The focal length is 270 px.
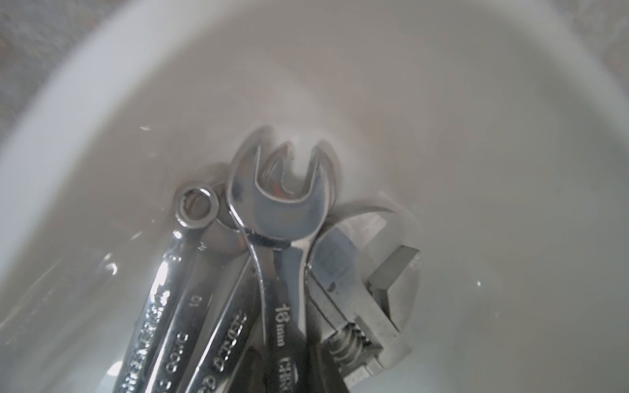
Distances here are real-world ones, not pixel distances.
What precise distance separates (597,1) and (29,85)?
0.736ft

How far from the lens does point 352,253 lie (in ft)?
0.339

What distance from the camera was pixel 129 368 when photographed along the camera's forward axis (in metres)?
0.081

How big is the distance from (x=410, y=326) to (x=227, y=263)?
80mm

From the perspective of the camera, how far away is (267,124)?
93 mm

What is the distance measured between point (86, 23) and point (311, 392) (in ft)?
0.402

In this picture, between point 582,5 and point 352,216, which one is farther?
point 582,5

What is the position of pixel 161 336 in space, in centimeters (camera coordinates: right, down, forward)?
(-5.0, 4.2, 8.4)

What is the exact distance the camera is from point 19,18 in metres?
0.071

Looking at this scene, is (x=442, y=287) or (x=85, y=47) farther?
(x=442, y=287)

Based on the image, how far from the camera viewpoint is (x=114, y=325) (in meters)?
0.082

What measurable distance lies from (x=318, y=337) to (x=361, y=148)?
0.066 metres

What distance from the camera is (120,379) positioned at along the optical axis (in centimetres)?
8.2

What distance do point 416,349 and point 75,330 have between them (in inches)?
4.99

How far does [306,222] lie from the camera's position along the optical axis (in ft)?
0.306

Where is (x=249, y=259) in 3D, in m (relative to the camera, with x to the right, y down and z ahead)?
(-0.022, 0.020, 0.090)

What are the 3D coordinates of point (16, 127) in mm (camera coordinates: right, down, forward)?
(-88, -19, 72)

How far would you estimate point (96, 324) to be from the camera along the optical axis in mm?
80

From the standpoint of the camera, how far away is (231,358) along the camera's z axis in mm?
87
